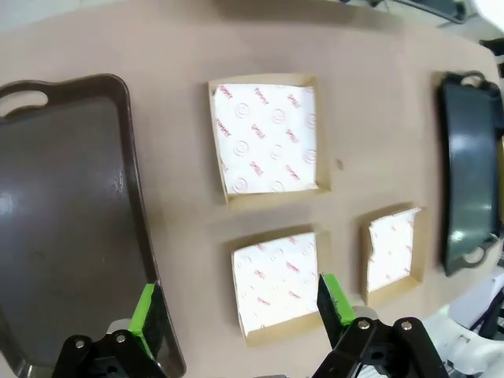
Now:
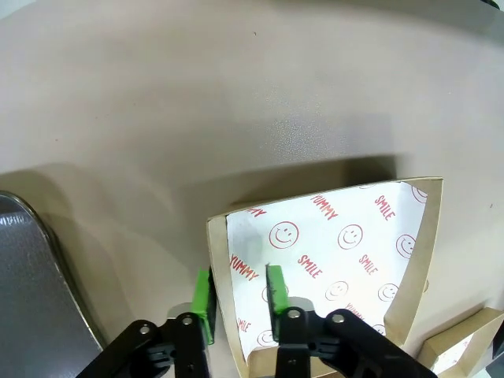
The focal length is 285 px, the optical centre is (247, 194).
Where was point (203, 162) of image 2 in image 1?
[203, 73]
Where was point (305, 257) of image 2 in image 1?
[255, 125]
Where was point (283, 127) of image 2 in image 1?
[239, 60]
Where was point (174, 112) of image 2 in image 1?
[191, 52]
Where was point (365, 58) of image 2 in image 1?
[275, 33]
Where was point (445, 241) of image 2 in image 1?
[344, 132]
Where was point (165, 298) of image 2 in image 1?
[178, 149]
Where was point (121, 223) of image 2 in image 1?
[160, 101]
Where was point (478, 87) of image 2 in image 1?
[347, 45]
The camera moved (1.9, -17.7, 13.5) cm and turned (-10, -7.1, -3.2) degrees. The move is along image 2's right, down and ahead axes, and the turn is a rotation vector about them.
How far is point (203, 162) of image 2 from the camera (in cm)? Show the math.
Same point in image 1: (203, 73)
Lens distortion: too large to triangulate
Estimated depth ≈ 14.9 cm
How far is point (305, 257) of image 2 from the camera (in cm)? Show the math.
Same point in image 1: (255, 125)
Lens distortion: small
Corrected for the turn = (255, 125) rotated by (10, 7.1, 3.2) degrees = (298, 70)
Parallax in y = 70 - 257 = -187 px
Pixels from centre = 70 - 194 = -124 px
Depth = (focal length * move down - pixels from centre * move ahead) / parallax = (285 * (-17.7) - (-124) * 13.5) / (-187) = (-5044.5 - (-1674)) / (-187) = -3370.5 / (-187) = 18.0 cm
